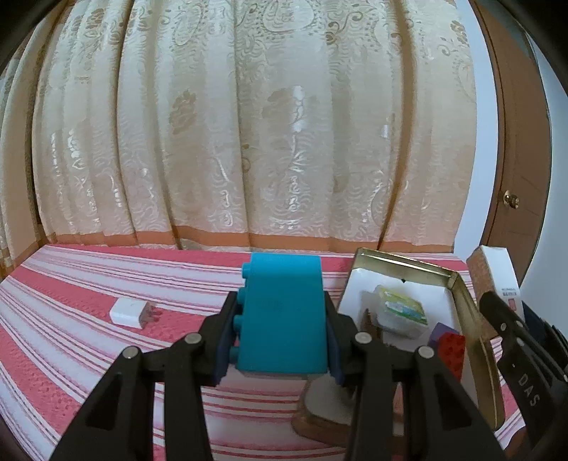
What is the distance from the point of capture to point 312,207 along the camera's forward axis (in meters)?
0.386

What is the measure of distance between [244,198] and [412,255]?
0.393 m

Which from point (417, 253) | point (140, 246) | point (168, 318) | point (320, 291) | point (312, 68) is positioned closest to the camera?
point (320, 291)

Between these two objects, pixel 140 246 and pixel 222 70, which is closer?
pixel 222 70

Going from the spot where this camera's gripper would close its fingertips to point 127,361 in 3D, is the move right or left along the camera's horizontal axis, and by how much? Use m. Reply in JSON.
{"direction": "left", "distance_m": 0.055}

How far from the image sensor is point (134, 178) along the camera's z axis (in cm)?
32.0

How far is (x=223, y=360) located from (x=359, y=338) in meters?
0.055

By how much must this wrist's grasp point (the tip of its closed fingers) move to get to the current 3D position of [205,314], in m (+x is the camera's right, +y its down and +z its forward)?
(-0.092, 0.057, 0.125)

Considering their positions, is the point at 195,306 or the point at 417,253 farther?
the point at 417,253

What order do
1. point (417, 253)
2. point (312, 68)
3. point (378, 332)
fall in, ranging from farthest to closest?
point (417, 253) > point (312, 68) > point (378, 332)

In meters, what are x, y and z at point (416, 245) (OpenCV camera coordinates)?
(0.331, 0.006, 0.442)

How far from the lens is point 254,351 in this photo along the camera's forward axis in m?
0.083

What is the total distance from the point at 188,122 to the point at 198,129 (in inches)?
1.17

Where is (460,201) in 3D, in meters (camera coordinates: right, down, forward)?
(0.440, -0.100, 0.379)

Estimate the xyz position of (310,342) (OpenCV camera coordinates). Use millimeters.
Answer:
(14, 43, 86)

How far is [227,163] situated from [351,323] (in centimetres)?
31.9

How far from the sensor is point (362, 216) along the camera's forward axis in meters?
0.402

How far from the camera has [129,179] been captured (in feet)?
1.046

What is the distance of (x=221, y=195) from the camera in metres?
0.362

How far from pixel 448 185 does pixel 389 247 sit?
0.682 ft

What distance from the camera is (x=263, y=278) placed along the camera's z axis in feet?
0.354

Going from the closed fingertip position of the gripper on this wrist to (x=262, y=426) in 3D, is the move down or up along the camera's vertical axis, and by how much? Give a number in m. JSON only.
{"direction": "down", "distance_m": 0.119}

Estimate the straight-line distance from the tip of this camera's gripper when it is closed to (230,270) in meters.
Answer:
0.237

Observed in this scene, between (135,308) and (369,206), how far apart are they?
1.383 ft

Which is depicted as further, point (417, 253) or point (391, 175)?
point (417, 253)

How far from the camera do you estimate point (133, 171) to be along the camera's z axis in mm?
312

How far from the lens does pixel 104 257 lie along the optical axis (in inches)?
13.63
